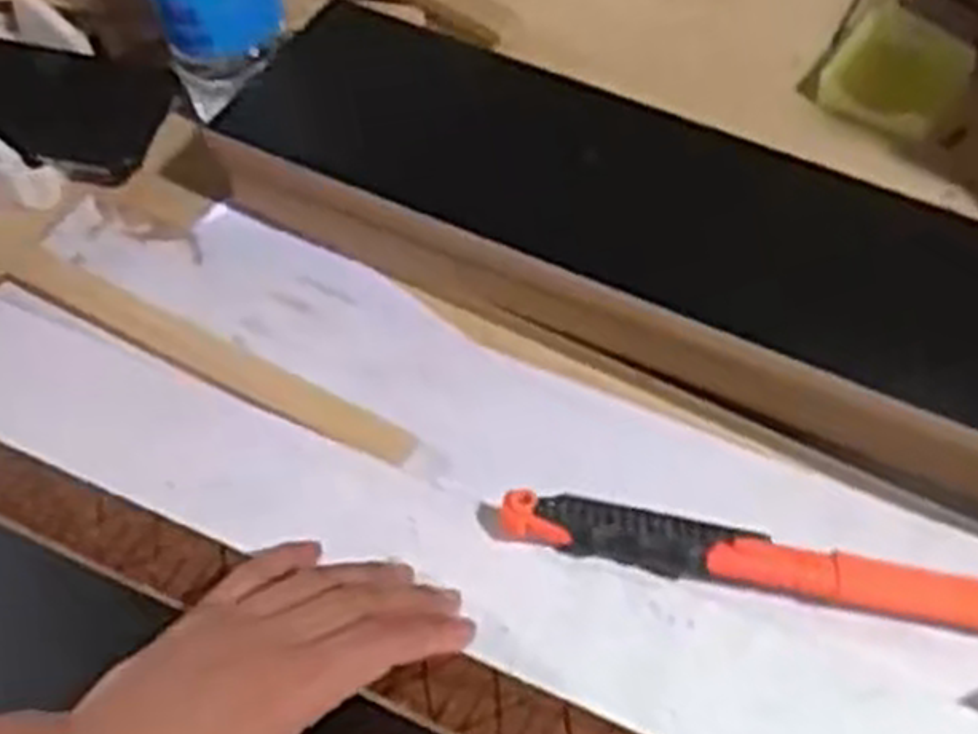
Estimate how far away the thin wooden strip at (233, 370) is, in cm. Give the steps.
Endpoints: (17, 262), (410, 458)
Physical size ≈ 20.7 cm
Size in pixels = √((410 − 17)² + (458 − 262)²) = 439 px
Focal length ≈ 1240 px
Depth = focal length × physical size ÷ size in pixels = 1240 × 20.7 ÷ 439 = 58.5 cm
